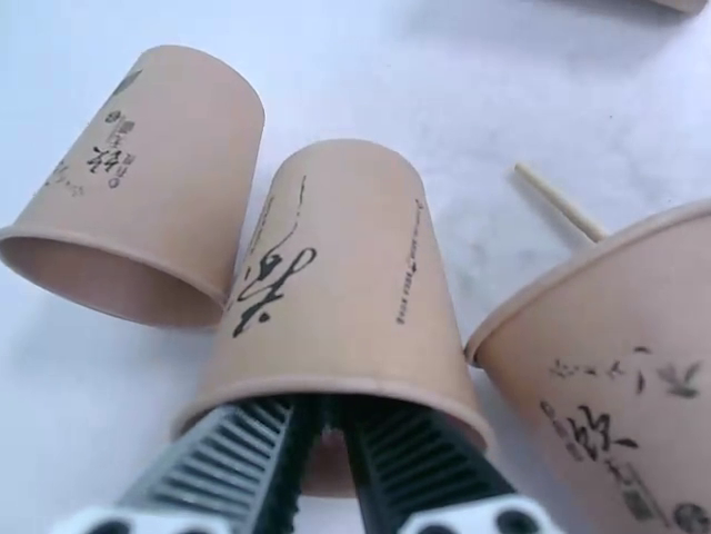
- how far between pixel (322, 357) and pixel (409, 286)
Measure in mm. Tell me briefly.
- Estimated: 30mm.
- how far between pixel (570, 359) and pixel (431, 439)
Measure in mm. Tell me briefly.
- Estimated: 31mm.
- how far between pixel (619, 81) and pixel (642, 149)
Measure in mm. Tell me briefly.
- Estimated: 27mm.
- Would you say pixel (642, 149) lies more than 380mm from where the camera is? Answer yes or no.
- no
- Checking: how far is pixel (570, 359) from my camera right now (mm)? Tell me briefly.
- It's about 97mm away.
